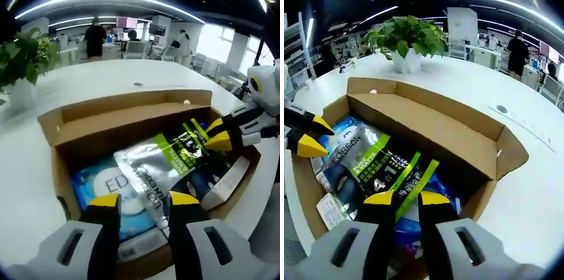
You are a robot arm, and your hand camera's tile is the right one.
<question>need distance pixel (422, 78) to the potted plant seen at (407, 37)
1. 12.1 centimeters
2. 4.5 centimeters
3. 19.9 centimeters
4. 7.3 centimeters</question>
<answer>3.</answer>
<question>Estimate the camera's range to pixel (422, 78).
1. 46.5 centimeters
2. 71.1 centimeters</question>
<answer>1.</answer>
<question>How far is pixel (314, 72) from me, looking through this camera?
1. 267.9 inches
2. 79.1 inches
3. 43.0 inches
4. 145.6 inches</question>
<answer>3.</answer>
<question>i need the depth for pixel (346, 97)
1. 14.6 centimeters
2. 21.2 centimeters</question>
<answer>2.</answer>
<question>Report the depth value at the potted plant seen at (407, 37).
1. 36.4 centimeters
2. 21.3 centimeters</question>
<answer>1.</answer>
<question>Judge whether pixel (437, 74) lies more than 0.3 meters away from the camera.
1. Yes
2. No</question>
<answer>1.</answer>
